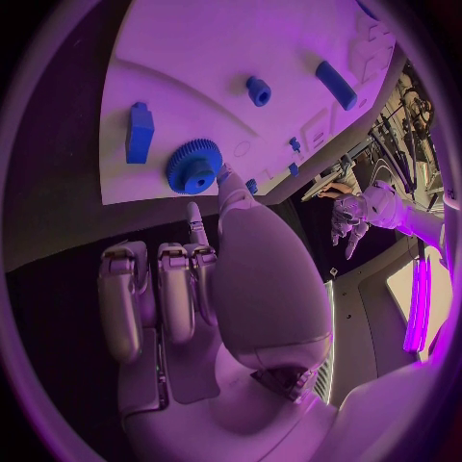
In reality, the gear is 54 mm wide.
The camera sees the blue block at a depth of 49 mm.
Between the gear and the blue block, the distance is 61 mm.
